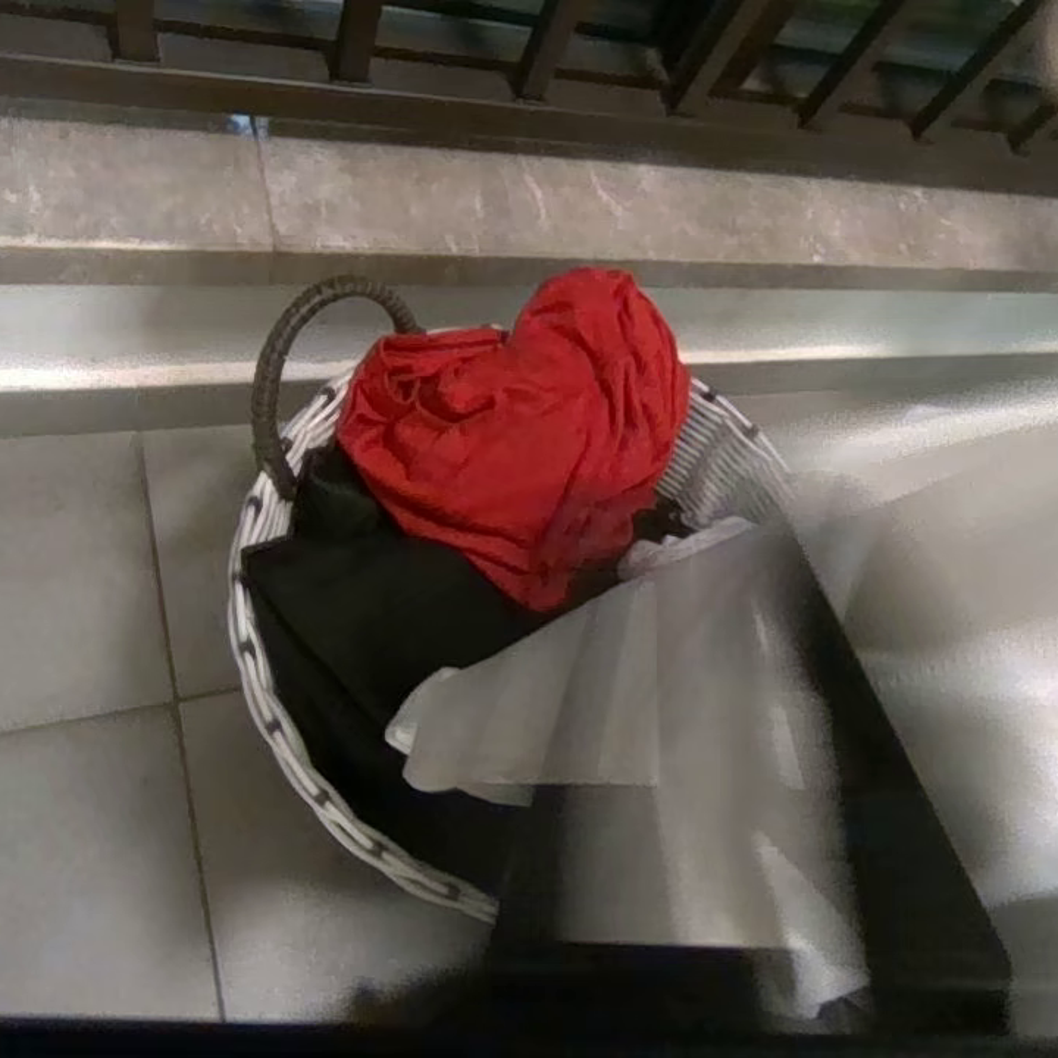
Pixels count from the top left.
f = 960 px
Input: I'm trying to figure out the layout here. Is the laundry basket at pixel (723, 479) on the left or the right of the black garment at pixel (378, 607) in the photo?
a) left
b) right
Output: b)
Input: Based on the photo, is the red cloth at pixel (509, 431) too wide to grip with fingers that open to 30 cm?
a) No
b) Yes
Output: a)
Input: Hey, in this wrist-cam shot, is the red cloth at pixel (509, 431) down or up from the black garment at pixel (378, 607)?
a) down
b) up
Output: b)
